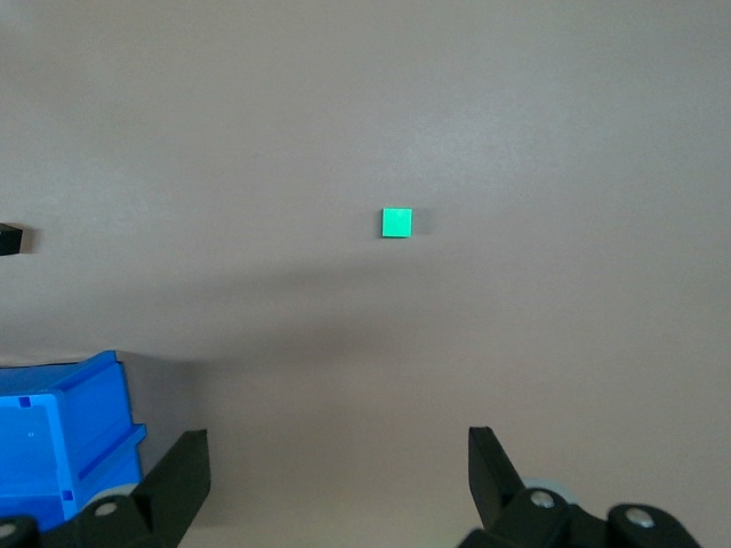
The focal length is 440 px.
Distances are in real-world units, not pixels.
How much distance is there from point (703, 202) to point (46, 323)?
901mm

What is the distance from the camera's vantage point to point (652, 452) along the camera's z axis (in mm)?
603

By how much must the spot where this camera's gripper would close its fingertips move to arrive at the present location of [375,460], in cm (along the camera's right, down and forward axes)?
(2.1, 20.6, 46.9)

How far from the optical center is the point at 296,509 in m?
0.655

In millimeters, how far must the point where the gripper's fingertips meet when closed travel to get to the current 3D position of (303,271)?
443

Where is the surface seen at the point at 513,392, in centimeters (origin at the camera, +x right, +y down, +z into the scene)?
(19.8, 15.9, 60.3)

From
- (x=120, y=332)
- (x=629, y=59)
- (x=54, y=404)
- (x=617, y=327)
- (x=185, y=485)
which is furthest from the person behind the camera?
(x=120, y=332)

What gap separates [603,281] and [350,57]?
43.1 centimetres

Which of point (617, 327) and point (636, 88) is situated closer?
point (636, 88)

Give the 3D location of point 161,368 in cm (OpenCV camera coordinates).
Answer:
(-29.7, 13.3, 63.2)

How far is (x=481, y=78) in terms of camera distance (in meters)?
0.540

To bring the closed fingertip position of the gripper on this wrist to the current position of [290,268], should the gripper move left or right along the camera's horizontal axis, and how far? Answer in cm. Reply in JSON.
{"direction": "left", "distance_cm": 9.4}

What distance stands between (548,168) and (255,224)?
0.384 metres

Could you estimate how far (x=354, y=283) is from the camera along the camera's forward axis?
0.593 meters

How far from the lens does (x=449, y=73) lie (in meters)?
0.542

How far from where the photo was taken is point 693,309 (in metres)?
0.568

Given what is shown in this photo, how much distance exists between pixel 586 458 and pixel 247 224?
56.7 cm

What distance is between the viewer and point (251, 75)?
1.828 feet

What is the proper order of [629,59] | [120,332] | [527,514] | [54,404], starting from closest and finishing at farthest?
[527,514]
[54,404]
[629,59]
[120,332]

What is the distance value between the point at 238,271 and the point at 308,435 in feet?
0.837

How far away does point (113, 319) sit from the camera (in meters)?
0.624

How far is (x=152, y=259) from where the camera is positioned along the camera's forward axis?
0.606m

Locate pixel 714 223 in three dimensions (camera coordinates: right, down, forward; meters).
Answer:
(0.434, -0.066, 0.549)

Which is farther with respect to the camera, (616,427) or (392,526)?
(392,526)

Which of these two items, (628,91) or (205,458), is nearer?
(205,458)

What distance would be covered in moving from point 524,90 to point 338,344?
0.403m

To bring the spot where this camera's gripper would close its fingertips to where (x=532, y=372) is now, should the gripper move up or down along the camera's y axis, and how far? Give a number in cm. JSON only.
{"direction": "down", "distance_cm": 7.2}
